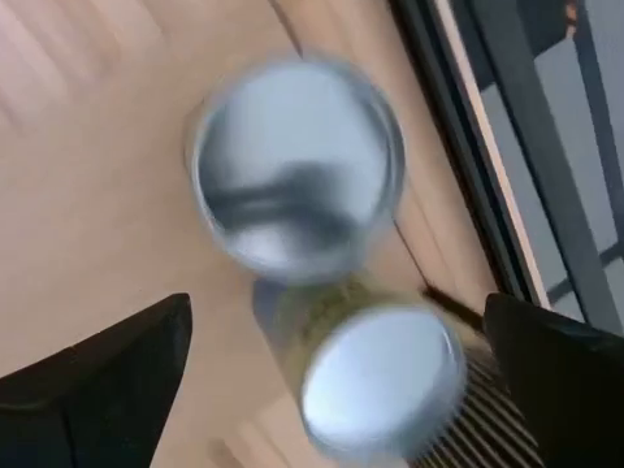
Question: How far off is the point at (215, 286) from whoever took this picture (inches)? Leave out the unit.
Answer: 9.4

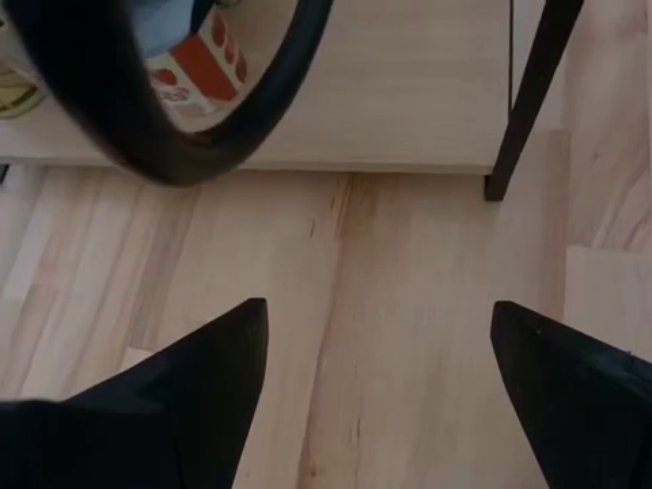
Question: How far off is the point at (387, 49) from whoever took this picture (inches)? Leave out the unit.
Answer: 10.8

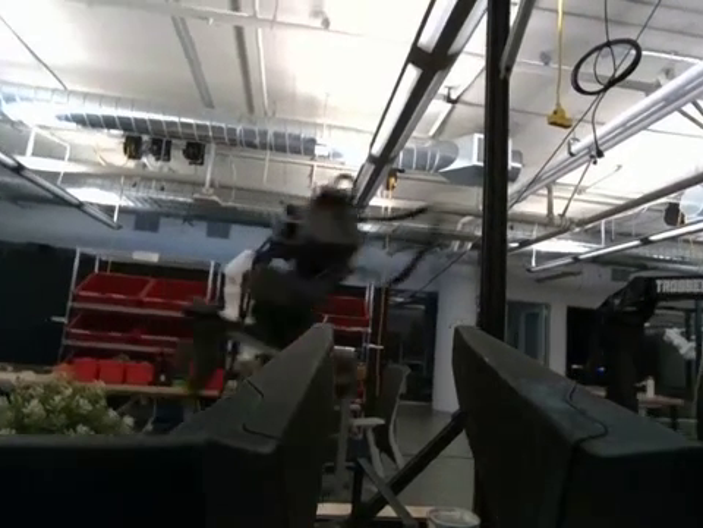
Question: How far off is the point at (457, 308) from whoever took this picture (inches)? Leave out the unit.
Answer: 198.2

